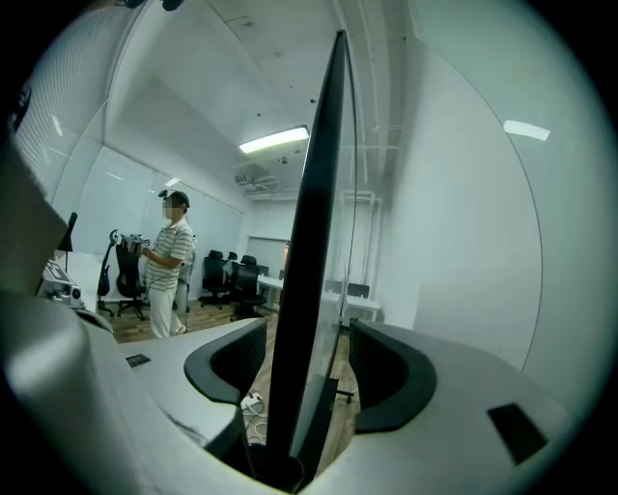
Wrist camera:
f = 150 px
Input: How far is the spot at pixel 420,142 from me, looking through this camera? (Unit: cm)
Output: 102.4 centimeters
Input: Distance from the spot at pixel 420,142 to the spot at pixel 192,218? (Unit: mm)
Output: 3906 millimeters
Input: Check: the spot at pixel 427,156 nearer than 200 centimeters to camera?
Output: yep
